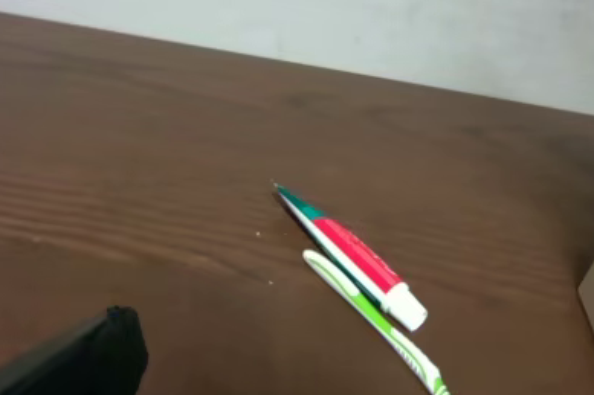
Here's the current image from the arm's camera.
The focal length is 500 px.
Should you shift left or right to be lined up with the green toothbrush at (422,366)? Right
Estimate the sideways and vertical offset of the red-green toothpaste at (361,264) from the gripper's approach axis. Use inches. Left: 0.1 in; down: 5.2 in
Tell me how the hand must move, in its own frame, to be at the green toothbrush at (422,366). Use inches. Right: 1.2 in; down: 6.1 in; forward: 4.9 in
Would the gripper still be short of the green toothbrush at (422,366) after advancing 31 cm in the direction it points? No
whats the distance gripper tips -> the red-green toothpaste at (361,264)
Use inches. Approximately 8.9 in
